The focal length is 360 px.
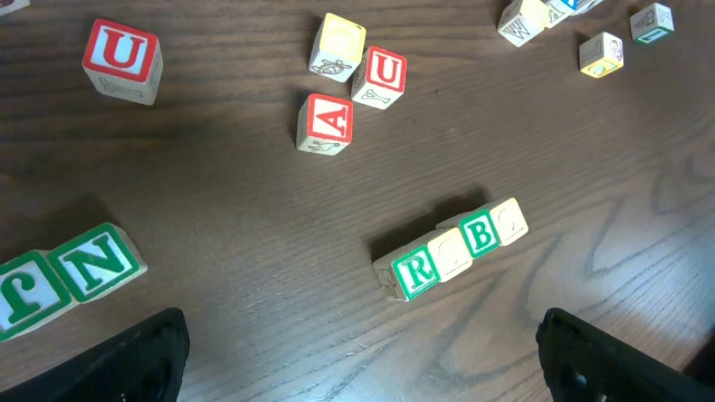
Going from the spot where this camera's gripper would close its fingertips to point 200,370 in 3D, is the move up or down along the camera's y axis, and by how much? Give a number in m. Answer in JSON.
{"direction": "down", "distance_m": 0.065}

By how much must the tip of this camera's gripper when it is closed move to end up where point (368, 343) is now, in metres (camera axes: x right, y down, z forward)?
(0.006, 0.065, 0.156)

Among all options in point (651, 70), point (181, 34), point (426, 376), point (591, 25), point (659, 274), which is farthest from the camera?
point (651, 70)

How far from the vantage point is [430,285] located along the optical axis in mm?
243

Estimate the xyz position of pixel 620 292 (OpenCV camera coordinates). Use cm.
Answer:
(26.1, 9.1, 36.0)

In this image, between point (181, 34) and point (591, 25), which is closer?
point (181, 34)

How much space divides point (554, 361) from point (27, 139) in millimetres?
264

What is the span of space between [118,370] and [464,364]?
0.260 meters

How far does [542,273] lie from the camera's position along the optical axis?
32.4 cm

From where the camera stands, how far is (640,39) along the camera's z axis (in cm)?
43.9

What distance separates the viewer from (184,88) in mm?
232

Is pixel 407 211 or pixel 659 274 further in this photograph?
pixel 659 274

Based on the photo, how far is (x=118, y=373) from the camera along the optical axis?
70 millimetres

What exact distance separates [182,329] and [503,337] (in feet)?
0.888

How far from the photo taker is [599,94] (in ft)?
1.311

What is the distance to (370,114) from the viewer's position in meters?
0.282

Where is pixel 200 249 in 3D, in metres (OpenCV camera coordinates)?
(-0.097, 0.029, 0.220)

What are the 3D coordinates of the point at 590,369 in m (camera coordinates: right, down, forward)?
(0.048, 0.035, 0.075)

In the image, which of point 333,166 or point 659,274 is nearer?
point 333,166

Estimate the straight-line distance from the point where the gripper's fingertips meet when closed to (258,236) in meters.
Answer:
0.154

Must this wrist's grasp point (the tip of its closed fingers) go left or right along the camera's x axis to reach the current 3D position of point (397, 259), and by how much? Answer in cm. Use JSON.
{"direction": "right", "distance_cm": 2.5}

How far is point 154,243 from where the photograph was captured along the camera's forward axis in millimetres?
211

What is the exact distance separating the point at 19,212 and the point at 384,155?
0.223m

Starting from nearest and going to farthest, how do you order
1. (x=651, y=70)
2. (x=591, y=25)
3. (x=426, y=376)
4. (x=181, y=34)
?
(x=181, y=34)
(x=426, y=376)
(x=591, y=25)
(x=651, y=70)

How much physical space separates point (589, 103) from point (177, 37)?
39.9 cm

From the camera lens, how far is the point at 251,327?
0.736 feet

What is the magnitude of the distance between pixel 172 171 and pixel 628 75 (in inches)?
19.64
